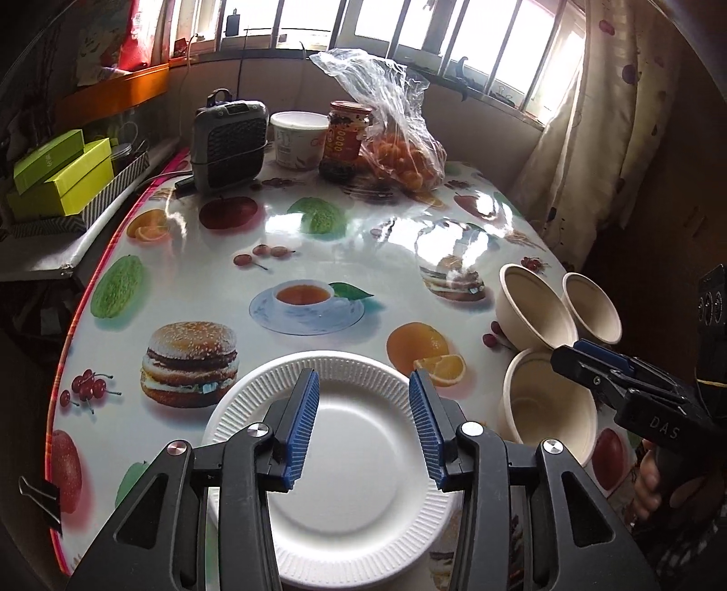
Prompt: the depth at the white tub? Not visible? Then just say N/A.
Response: approx. 0.394 metres

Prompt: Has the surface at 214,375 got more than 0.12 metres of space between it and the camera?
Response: yes

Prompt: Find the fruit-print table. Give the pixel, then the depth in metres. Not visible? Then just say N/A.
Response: 345,254, 0.322 metres

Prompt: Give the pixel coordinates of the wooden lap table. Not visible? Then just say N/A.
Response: N/A

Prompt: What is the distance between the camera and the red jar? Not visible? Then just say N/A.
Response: approx. 0.378 metres

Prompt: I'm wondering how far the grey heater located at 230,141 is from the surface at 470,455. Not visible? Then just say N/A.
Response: approx. 0.403 metres

